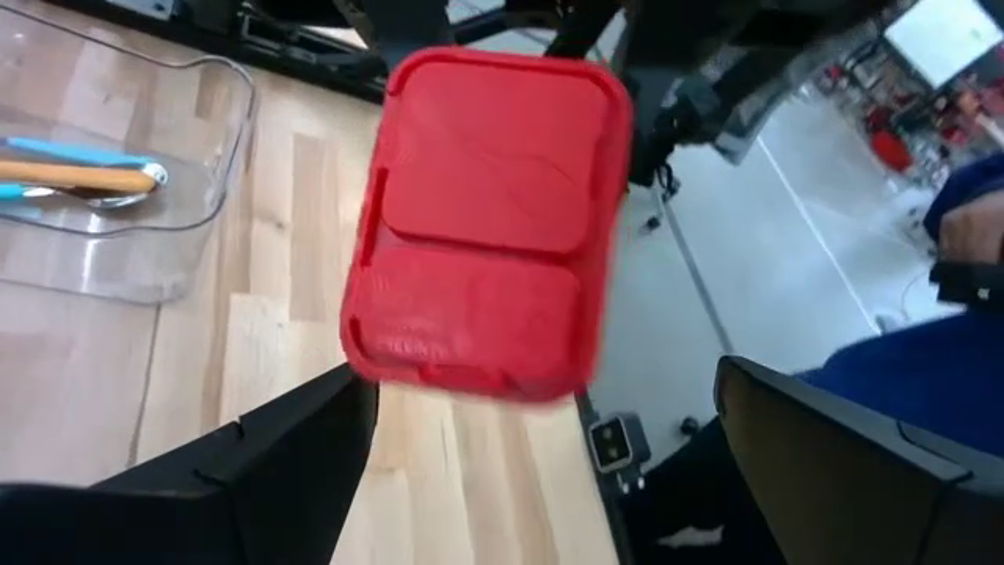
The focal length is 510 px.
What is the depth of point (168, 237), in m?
0.392
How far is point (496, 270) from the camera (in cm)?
9.1
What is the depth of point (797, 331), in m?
2.715
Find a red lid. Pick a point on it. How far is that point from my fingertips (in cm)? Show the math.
Where the fingertips would meet: at (553, 376), depth ≈ 11.0 cm
Red lid: at (472, 308), depth ≈ 9.0 cm
Forward = object depth - fingertip depth = 9.0 - 11.0 = -2.0 cm
Right of the fingertips ≈ -1.6 cm
Down from the fingertips ≈ -1.5 cm
Total distance = √(forward² + right² + down²) = √((-2.0)² + (-1.6)² + (-1.5)²) = 3.0 cm
